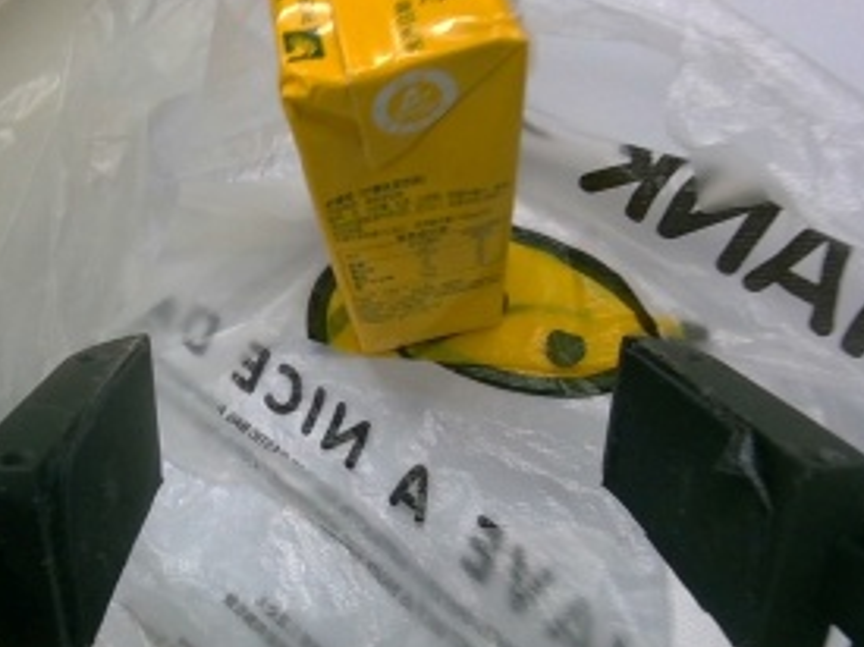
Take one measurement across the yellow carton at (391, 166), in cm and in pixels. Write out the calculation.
Physical size ≈ 4.1 cm
Opposite edges: (303, 166), (516, 166)
Size in pixels = 516 - 303 = 213 px
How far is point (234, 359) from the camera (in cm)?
20.9
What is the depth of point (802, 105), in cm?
15.8
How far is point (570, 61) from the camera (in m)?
0.191
